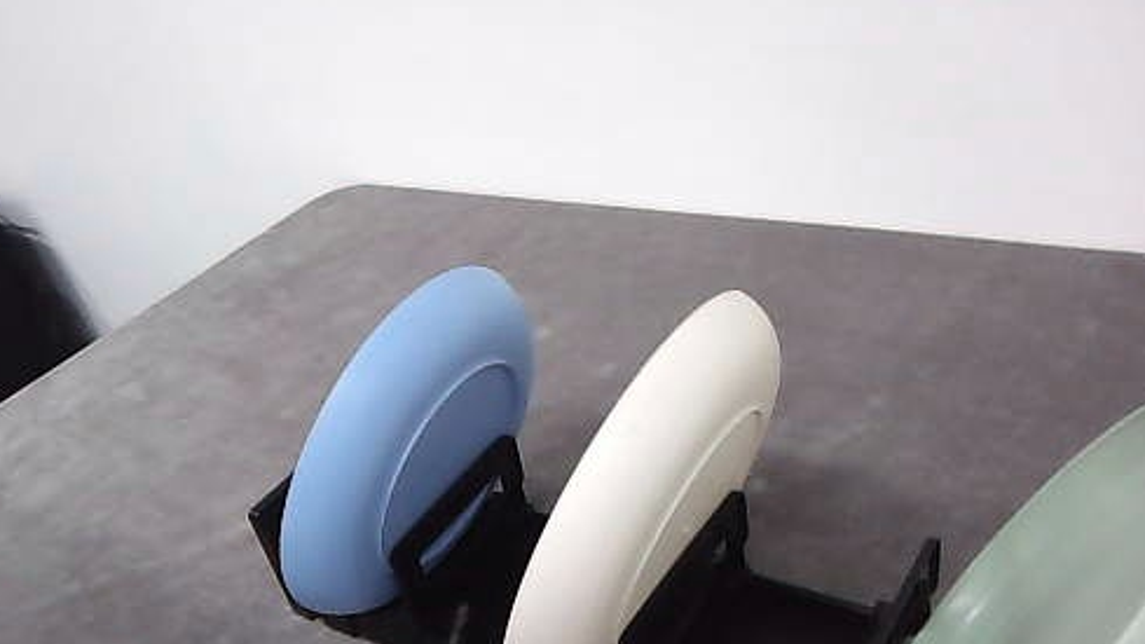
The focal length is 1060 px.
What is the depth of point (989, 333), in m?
0.653
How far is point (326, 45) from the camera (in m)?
1.047
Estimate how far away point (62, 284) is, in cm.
180.6
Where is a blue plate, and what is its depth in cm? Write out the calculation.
Pixel: (436, 385)
Edges: (291, 590), (512, 288)
Span in the image = sqrt((512 - 291)^2 + (590 - 288)^2) = 374 px
Physical span: about 18.5 cm
Depth = focal length * physical span / span in the image = 1060 * 18.5 / 374 = 52.4 cm
